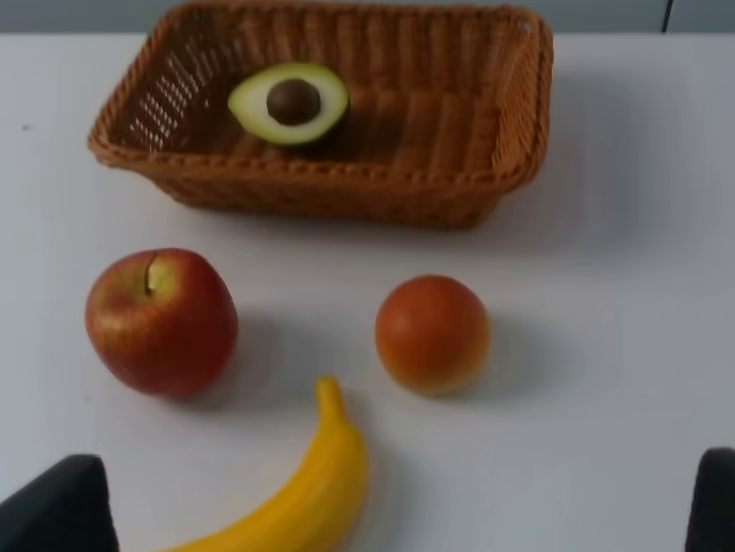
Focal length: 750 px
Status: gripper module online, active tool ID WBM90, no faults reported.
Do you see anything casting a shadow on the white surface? Yes, the round reddish-orange object casts a soft shadow to its right.
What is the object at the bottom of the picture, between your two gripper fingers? A yellow banana
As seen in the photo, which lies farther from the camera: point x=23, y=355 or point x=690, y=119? Point x=690, y=119.
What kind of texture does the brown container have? It has a woven, wicker-like texture.
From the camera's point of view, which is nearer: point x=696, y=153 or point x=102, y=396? Point x=102, y=396.
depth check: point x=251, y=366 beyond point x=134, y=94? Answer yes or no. No.
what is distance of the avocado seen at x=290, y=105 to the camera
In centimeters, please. Approximately 54.1 cm.
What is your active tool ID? WBM90
